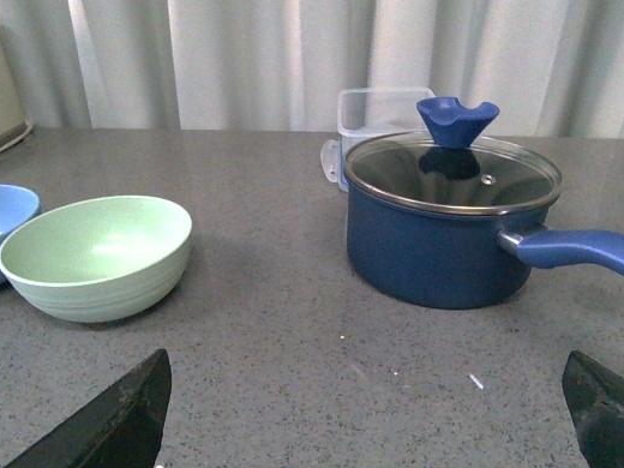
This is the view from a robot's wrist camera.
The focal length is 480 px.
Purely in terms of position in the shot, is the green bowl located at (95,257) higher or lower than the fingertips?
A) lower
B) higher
B

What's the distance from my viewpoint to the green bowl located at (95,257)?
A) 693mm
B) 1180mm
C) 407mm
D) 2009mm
C

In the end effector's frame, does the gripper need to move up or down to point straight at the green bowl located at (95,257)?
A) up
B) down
B

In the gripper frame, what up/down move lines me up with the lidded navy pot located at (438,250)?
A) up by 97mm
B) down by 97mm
B

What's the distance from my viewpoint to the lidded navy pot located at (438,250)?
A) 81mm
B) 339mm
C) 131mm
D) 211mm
B

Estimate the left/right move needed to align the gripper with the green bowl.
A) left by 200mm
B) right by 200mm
A

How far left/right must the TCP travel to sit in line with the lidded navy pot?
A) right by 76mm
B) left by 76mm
A

